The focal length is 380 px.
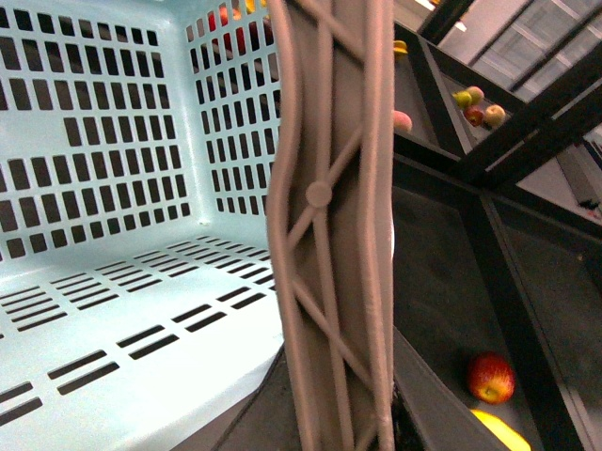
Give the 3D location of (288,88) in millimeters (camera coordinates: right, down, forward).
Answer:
(-2, -26, 69)

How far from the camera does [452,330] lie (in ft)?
2.402

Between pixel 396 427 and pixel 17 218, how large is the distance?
0.969ft

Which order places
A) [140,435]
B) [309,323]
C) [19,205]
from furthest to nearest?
1. [19,205]
2. [140,435]
3. [309,323]

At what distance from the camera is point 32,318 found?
0.217 m

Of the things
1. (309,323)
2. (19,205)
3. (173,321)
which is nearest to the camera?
(309,323)

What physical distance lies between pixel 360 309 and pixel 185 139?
30.8 cm

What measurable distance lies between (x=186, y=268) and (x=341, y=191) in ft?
0.758

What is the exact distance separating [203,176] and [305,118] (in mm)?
294

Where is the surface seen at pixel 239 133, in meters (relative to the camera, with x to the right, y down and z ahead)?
(-0.054, -0.085, 0.331)

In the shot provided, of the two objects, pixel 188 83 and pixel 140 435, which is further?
pixel 188 83

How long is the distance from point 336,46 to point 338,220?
0.106ft

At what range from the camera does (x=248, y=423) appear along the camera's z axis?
65 mm

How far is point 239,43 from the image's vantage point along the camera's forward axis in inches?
13.79

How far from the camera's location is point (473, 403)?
646 mm

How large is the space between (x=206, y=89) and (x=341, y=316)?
0.308 metres

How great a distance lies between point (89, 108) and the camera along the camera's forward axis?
0.295 m

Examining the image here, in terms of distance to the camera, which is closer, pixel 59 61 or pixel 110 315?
pixel 110 315

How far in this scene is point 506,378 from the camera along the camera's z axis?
630mm

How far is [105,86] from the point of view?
0.293 m

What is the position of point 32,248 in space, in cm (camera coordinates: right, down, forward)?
(-19.6, 1.3, 27.2)

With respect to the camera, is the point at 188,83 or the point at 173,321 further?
the point at 188,83

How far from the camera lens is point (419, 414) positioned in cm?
6.5
